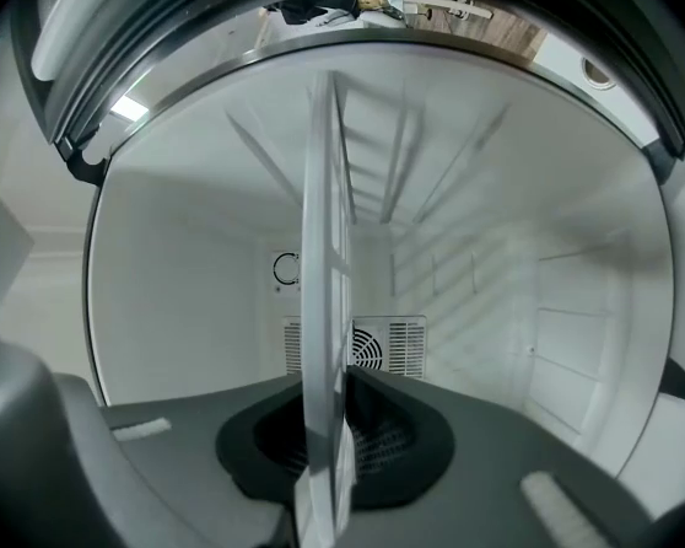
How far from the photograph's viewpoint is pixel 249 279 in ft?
0.790

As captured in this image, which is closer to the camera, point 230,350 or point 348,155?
point 348,155

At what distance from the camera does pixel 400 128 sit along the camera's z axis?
0.083 m

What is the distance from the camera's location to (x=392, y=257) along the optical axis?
0.801 feet

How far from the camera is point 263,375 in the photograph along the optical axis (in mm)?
243

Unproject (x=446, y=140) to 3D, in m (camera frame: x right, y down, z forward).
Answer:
(0.061, -0.079, 0.088)

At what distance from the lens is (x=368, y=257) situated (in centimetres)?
24.6

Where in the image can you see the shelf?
(321,277)

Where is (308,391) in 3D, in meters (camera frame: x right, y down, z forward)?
(-0.013, 0.044, 0.062)

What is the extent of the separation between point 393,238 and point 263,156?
0.616 feet

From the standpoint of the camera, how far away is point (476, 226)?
0.215 meters

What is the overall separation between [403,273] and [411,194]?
114 mm

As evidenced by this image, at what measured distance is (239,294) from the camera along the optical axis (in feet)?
0.727

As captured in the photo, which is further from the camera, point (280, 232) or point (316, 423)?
point (280, 232)

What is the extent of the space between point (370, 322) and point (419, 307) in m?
0.070

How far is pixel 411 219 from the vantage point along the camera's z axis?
213 mm

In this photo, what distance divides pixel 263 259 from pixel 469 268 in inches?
11.64

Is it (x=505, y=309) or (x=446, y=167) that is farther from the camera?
(x=505, y=309)
